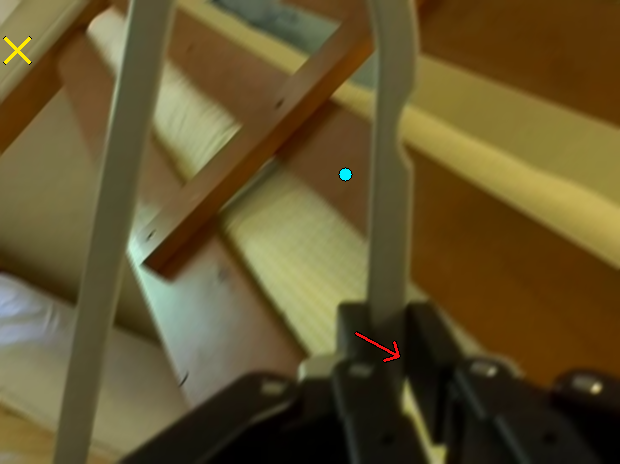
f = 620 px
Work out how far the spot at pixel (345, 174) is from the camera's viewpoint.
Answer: approx. 50.0 centimetres
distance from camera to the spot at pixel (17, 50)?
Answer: approx. 143.6 centimetres
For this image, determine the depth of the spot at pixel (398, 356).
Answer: approx. 16.2 centimetres
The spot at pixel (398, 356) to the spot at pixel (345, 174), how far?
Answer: approx. 34.7 centimetres
